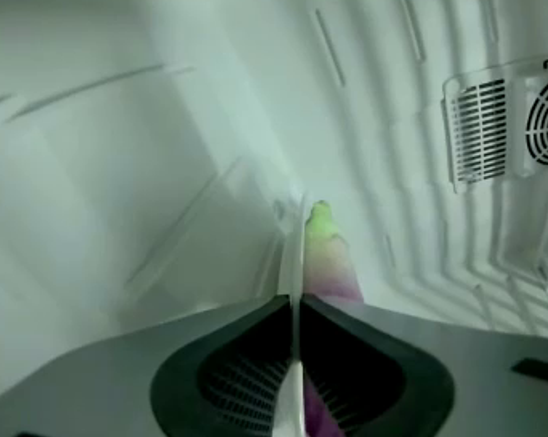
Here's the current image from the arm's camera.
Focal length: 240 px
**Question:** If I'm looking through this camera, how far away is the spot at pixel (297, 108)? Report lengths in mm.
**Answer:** 168 mm

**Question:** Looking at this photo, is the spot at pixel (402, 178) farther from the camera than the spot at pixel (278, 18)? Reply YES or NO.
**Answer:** YES

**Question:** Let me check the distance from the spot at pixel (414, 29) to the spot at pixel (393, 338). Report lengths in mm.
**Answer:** 176 mm

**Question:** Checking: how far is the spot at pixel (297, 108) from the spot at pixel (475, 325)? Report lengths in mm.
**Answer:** 286 mm

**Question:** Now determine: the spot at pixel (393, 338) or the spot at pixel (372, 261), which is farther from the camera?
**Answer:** The spot at pixel (372, 261)

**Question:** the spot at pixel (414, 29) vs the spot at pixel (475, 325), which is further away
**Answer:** The spot at pixel (475, 325)

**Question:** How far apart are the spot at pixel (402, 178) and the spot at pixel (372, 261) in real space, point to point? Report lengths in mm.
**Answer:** 113 mm

